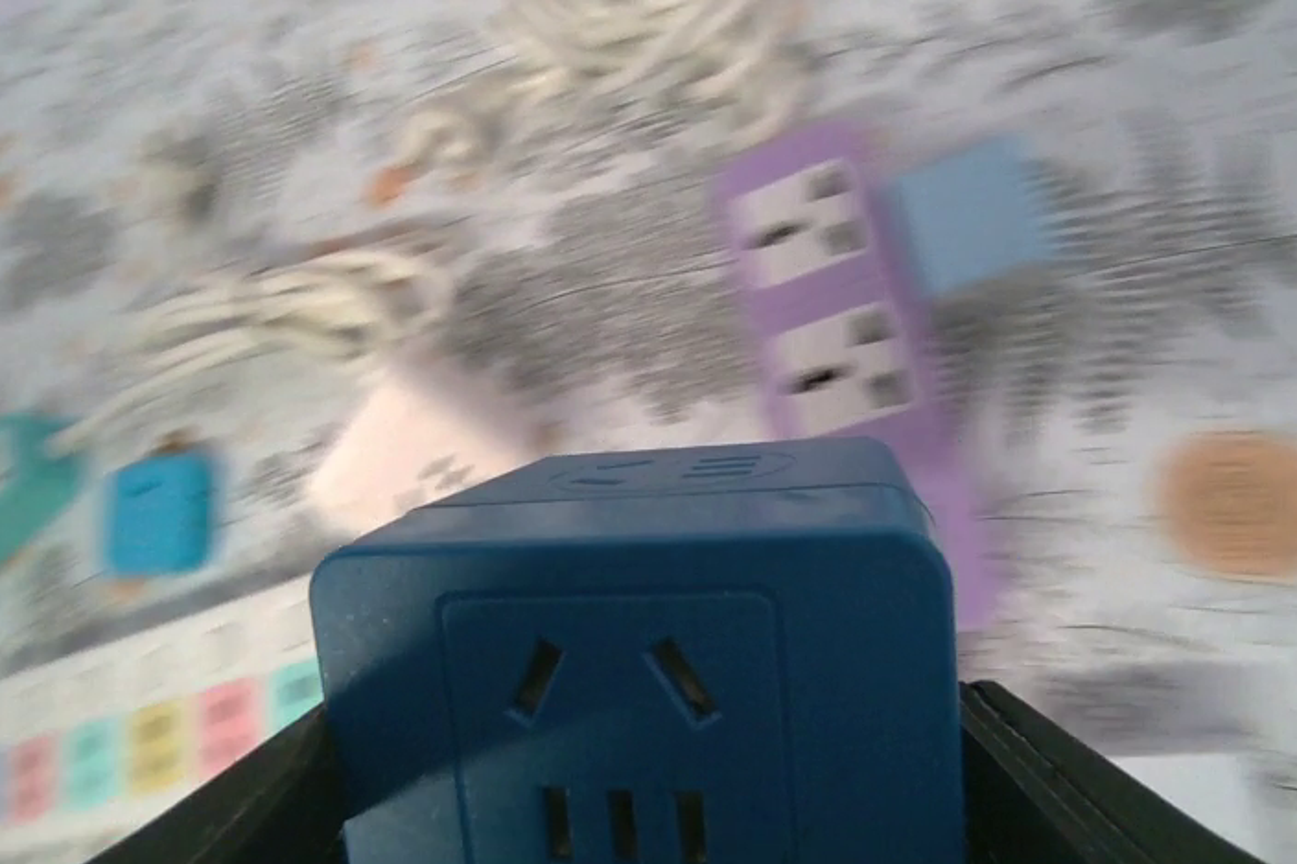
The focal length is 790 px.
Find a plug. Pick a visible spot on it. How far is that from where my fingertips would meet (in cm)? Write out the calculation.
Where the fingertips would meet: at (667, 730), depth: about 9.5 cm
Plug: at (634, 640), depth: about 7.1 cm
Ahead = object depth - fingertip depth = 7.1 - 9.5 = -2.4 cm
Right of the fingertips: about -0.3 cm
Down from the fingertips: about -1.7 cm
Straight-line distance = sqrt(ahead^2 + right^2 + down^2) = sqrt((-2.4)^2 + (-0.3)^2 + (-1.7)^2) = 3.0 cm
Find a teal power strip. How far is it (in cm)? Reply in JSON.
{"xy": [6, 489], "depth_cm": 39.8}
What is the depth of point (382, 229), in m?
0.36
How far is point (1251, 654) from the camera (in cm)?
20.3
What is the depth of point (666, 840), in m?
0.07
